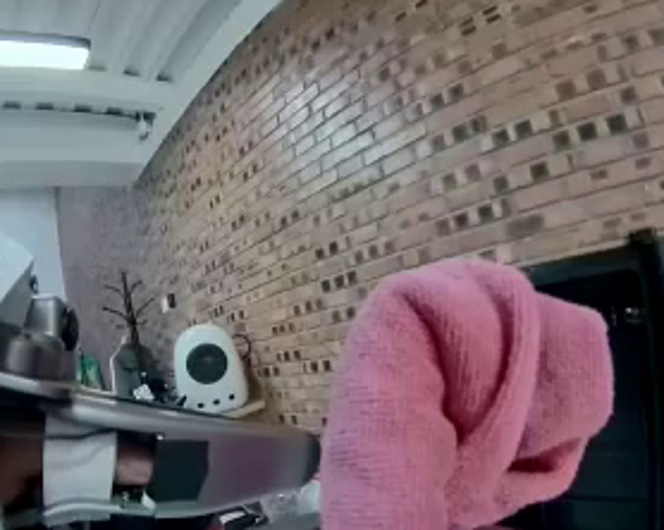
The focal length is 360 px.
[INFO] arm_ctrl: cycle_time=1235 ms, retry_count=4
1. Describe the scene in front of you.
The view is indoors and tilted, with a long patterned brick wall running beneath a white ceiling that has a bright light. Bunched fabric fills much of the foreground beside a metallic gripper part. Further back are a rounded white device with a dark circle on its front and a dark, branching stand.
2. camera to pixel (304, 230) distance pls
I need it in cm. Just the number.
141.4
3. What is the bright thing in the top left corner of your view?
A ceiling light
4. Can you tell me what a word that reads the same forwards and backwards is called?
A palindrome
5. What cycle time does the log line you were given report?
The log line reports a cycle time of 1235 ms.
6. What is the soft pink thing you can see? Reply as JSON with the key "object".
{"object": "cloth"}
